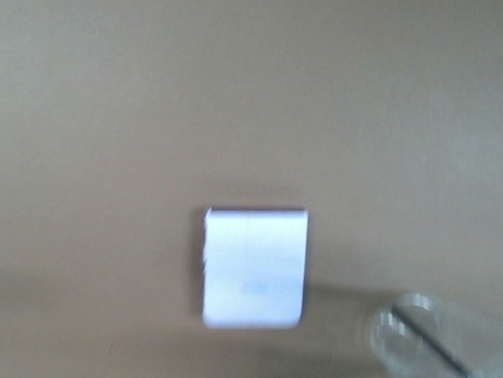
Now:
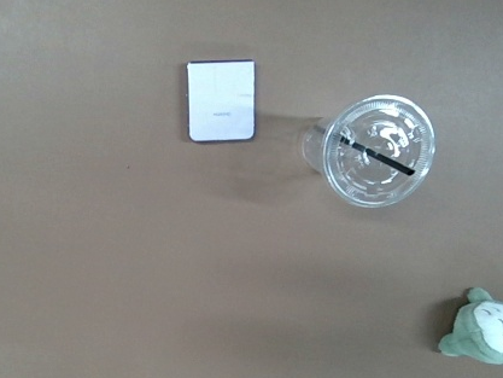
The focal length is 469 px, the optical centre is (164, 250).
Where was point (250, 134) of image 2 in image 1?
[295, 316]
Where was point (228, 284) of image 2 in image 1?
out of view
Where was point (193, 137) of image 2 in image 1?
[209, 316]
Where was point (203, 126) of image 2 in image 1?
[225, 301]
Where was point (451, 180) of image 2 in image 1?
out of view
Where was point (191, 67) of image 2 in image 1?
[212, 218]
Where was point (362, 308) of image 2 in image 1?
out of view
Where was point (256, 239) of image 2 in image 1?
out of view
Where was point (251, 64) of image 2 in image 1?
[303, 216]
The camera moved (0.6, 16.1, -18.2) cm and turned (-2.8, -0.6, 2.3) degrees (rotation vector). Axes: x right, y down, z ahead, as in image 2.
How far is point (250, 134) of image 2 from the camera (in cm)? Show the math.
In image 1: (295, 316)
Lens distortion: small
Corrected for the turn = (295, 316) rotated by (2.8, 0.6, -2.3) degrees = (302, 288)
Shift in y = 288 − 134 = 154 px
Pixels from centre = 288 − 250 = 38 px
Depth = (focal length × move down − pixels from centre × move ahead) / shift = (469 × 16.1 − 38 × (-18.2)) / 154 = (7550.9 − (-691.6)) / 154 = 8242.5 / 154 = 53.5 cm
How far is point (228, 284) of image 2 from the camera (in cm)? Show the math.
In image 1: out of view, so can't triangulate
Depth by eye ≈ 59.3 cm
